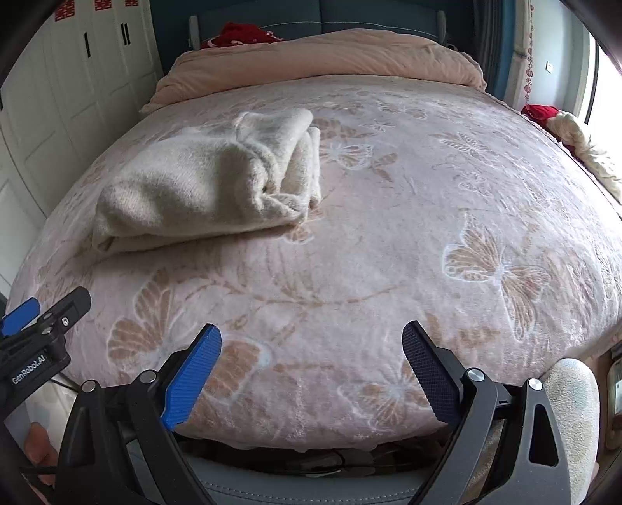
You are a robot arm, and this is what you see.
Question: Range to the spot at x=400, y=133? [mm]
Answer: 360 mm from the camera.

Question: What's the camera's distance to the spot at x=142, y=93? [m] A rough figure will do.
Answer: Maybe 1.19 m.

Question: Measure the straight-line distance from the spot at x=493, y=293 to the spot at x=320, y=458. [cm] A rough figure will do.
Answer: My estimate is 26 cm.

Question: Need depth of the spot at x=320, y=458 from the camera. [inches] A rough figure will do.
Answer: 8 in from the camera.

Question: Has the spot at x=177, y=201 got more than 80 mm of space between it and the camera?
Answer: yes

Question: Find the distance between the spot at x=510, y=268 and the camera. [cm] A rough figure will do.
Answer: 18 cm, roughly.

